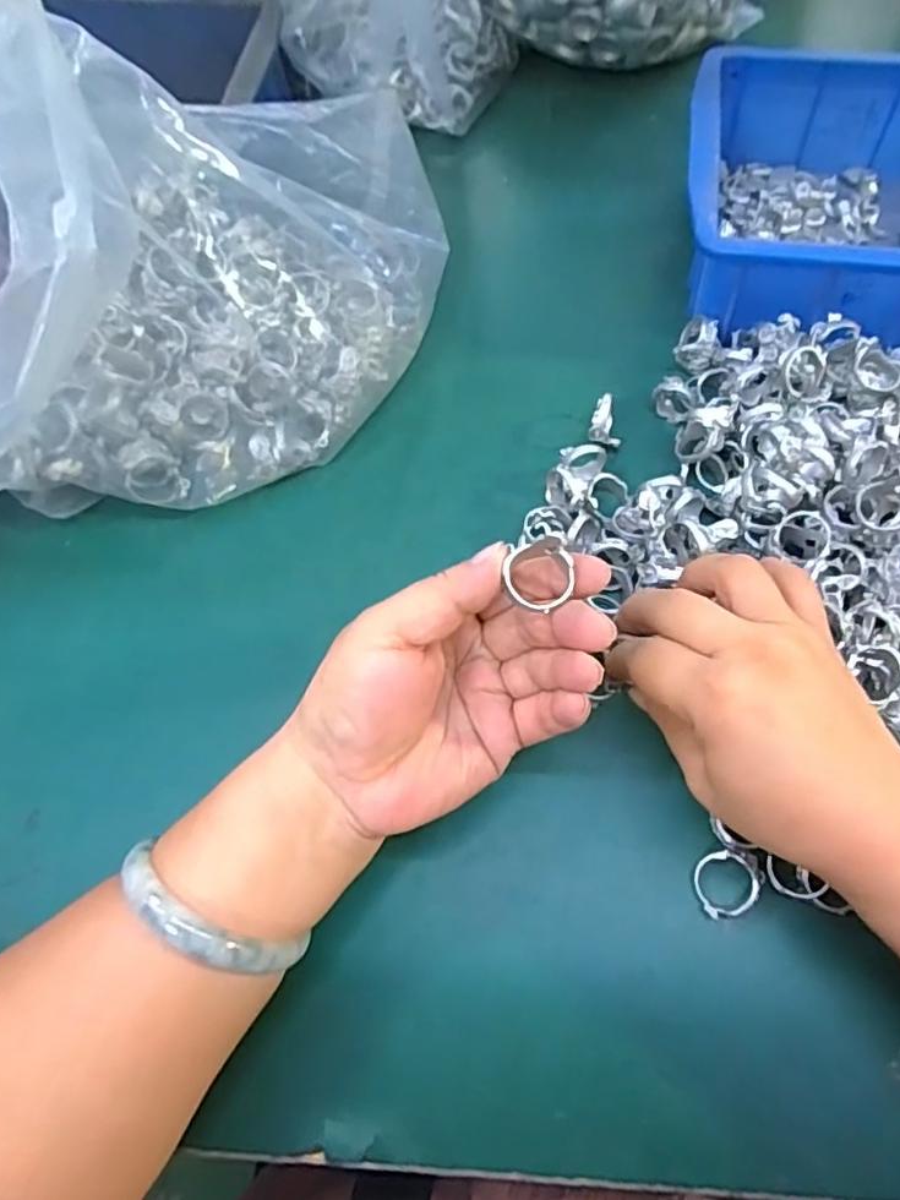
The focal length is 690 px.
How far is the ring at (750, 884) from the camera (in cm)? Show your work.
Opposite edges: (725, 849), (725, 920)
Actual size ≈ 2.9 cm
Size in the image = 920 - 849 = 71 px
Depth = focal length · actual size / size in the image = 690 · 2.9 / 71 = 28.2 cm
